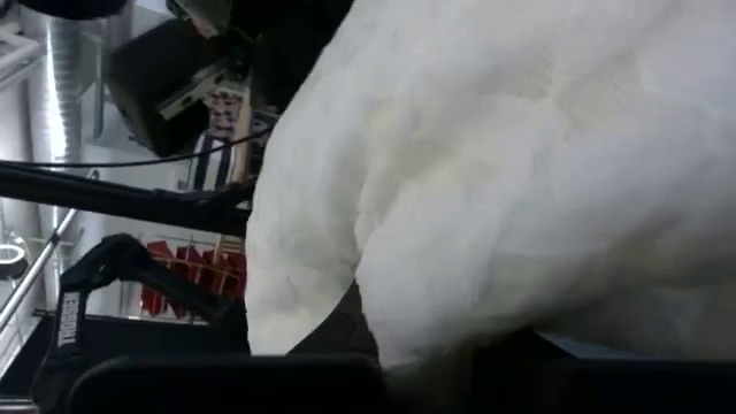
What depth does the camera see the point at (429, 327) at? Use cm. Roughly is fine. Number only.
6
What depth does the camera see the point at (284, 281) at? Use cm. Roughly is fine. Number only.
11
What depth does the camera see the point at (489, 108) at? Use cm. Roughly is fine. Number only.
7
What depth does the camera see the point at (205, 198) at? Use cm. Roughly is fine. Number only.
49
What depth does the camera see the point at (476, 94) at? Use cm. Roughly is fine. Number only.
7
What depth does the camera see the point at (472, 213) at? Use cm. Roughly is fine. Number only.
6
